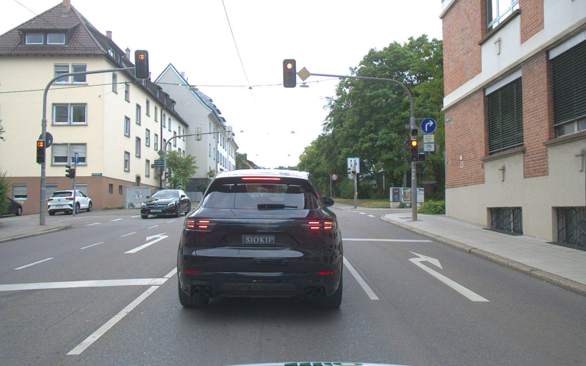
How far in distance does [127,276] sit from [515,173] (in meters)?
10.9

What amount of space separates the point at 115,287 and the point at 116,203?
34.5 metres

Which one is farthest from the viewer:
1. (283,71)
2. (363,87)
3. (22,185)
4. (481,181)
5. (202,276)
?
(363,87)

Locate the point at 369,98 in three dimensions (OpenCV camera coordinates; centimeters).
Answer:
(606, -658, 4160)

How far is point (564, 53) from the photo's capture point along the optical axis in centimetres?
1181

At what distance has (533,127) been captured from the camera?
13105 millimetres

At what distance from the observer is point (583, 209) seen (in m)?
11.2

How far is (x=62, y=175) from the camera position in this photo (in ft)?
120

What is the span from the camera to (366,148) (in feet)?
136

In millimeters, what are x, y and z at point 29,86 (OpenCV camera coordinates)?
(-20186, -6678, 37014)

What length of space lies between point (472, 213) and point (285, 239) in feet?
44.3

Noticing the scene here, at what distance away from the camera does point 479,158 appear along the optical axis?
16724 mm

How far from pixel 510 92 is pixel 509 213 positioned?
342cm

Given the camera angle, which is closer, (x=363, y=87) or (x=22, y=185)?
(x=22, y=185)

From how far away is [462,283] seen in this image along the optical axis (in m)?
7.79

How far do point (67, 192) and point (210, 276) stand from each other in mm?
30537

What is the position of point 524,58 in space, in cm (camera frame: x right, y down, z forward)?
(614, -314, 1332)

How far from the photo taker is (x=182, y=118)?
224 ft

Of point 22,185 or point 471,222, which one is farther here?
point 22,185

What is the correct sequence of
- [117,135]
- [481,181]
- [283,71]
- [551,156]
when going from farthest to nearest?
[117,135]
[283,71]
[481,181]
[551,156]

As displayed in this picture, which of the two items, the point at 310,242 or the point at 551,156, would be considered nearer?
the point at 310,242

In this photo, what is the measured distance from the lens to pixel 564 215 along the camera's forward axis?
11.9 m

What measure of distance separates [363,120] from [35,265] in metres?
38.5
